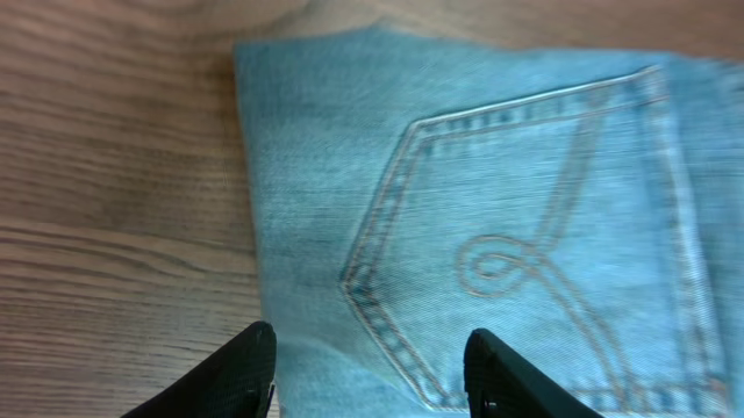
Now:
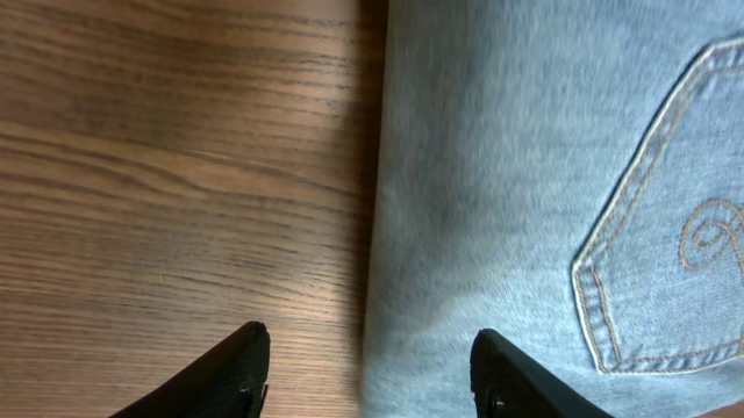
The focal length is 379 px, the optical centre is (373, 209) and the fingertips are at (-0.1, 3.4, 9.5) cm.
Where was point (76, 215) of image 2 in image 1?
[94, 296]
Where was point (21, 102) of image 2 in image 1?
[61, 207]
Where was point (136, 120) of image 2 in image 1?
[151, 217]
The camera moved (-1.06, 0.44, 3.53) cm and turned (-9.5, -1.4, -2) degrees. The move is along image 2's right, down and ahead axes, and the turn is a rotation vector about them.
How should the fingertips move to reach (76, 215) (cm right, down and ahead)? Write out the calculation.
Same point in image 1: (94, 296)
Lens distortion: small
Without the rotation = (94, 296) rotated by (9.5, 1.4, 2) degrees = (112, 222)
Parallax in x = 112 - 76 = 36 px
Pixels from centre = 112 - 373 = -261 px
Depth = (focal length * move right - pixels from centre * move ahead) / parallax = (379 * (-1.06) - (-261) * 3.53) / 36 = (-401.74 - (-921.33)) / 36 = 519.59 / 36 = 14.4 cm
Right of the camera ~ -11.5 cm
Down from the camera ~ 0.2 cm
Offset = (right, down, depth) - fingertips = (-11.5, 0.2, 14.4) - (-0.1, 3.4, 9.5) = (-11.4, -3.2, 4.9) cm
Is that point where the fingertips would close? no
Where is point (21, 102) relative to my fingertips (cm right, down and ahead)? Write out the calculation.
Same point in image 1: (61, 207)
Lens distortion: small
Without the rotation = (61, 207) rotated by (9.5, 1.4, 2) degrees = (72, 133)
Parallax in x = 72 - 21 = 51 px
Pixels from centre = 72 - 373 = -301 px
Depth = (focal length * move right - pixels from centre * move ahead) / parallax = (379 * (-1.06) - (-301) * 3.53) / 51 = (-401.74 - (-1062.53)) / 51 = 660.79 / 51 = 13.0 cm
Right of the camera = (x - centre x) * depth / focal length = (21 - 373) * 13.0 / 379 = -12.1 cm
Down from the camera = (y - centre y) * depth / focal length = (102 - 209) * 13.0 / 379 = -3.7 cm
Offset = (right, down, depth) - fingertips = (-12.1, -3.7, 13.0) - (-0.1, 3.4, 9.5) = (-12.0, -7.1, 3.5) cm
Is that point where the fingertips would close? no
